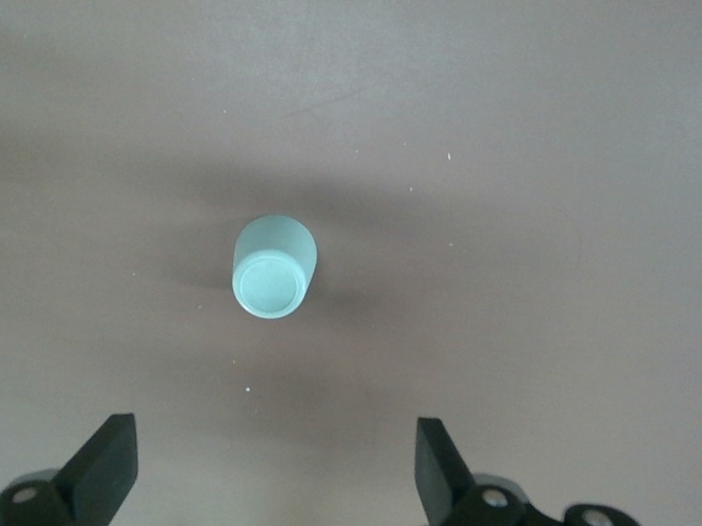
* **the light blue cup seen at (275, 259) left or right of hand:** Left
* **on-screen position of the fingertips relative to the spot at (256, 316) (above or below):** Below
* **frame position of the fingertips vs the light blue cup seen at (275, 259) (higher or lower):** Lower
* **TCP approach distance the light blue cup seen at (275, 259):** 7.8 in
